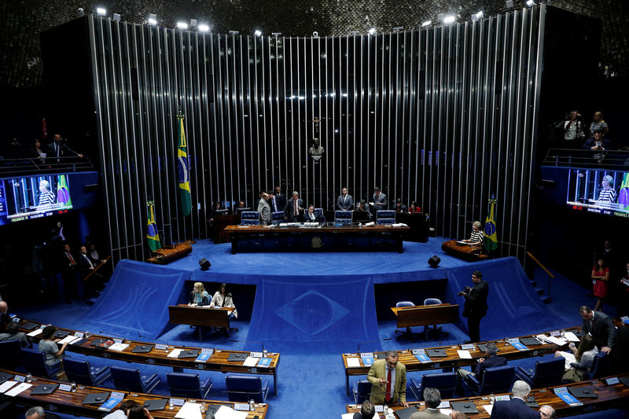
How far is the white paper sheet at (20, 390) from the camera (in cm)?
573.8
